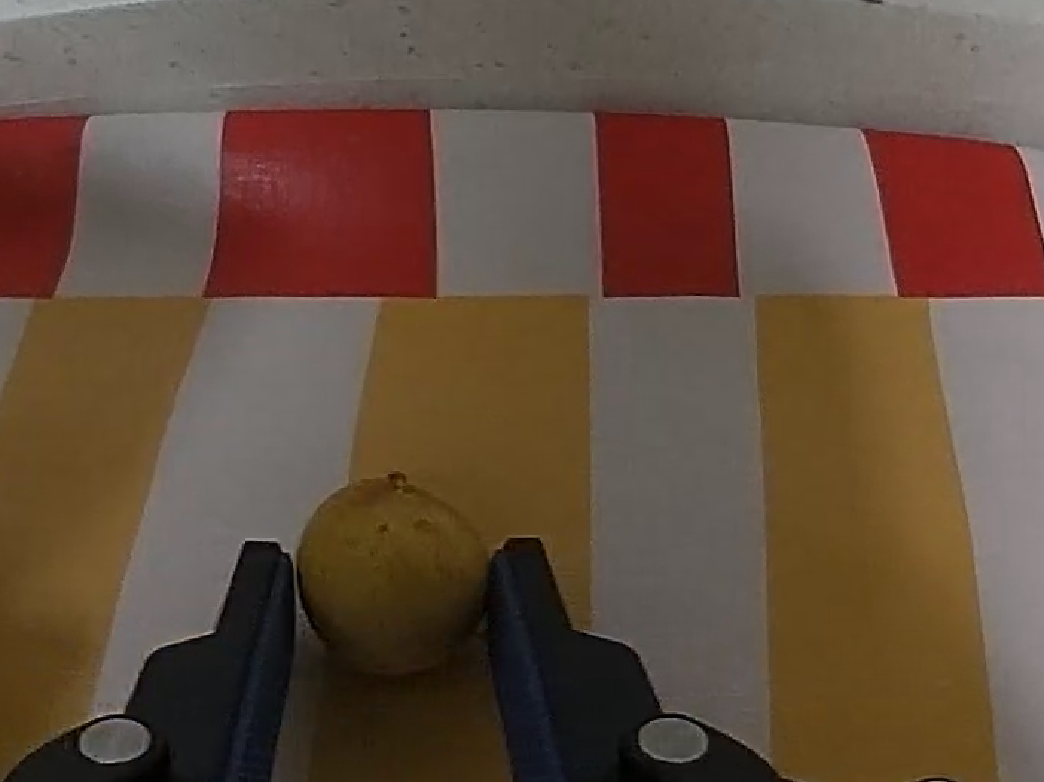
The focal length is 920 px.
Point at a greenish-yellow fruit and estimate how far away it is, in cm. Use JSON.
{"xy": [388, 556], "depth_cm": 11.3}
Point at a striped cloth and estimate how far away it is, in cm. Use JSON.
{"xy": [1016, 476], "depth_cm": 13.3}
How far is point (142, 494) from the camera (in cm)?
14.5
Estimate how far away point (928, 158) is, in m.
0.170
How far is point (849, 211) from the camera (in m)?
0.167
